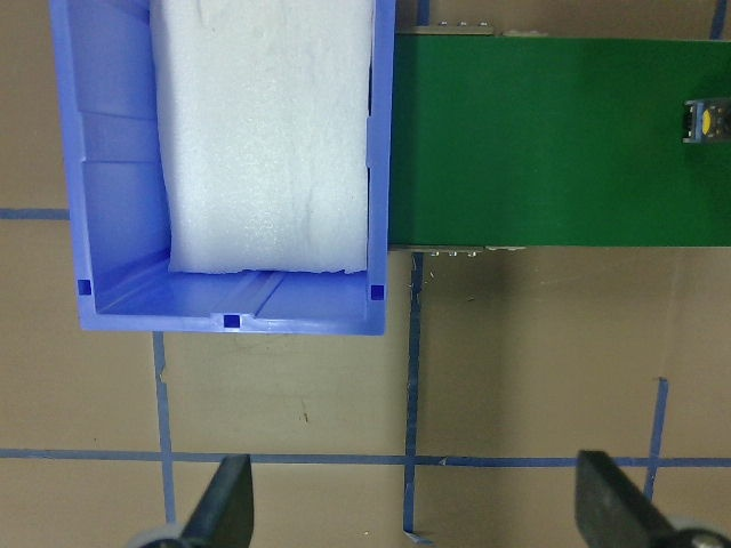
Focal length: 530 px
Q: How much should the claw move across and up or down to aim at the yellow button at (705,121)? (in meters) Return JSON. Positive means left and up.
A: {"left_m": -0.225, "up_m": 0.142}
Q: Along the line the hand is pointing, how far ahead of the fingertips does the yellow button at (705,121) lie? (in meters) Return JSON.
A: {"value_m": 0.234}
